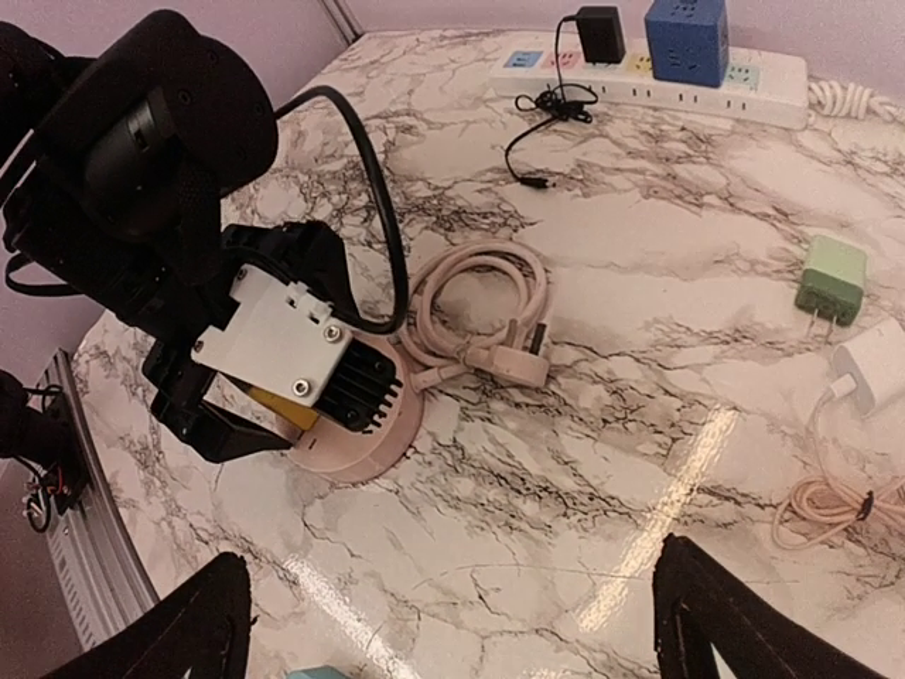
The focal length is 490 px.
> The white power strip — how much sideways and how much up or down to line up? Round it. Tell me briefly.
26 cm right and 14 cm up.
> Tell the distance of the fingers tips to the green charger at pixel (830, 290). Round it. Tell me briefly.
Looks like 27 cm.
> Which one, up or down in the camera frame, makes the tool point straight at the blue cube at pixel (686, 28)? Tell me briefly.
Up in the wrist-cam view.
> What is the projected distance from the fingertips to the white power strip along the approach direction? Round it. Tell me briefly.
Still 29 cm.
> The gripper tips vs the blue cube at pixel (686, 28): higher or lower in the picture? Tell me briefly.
In the picture, the gripper tips appear lower than the blue cube at pixel (686, 28).
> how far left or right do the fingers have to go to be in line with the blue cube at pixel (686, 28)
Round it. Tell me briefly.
Around 19 cm right.
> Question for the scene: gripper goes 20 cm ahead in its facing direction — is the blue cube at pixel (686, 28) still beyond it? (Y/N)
Y
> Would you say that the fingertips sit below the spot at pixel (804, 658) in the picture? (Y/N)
N.
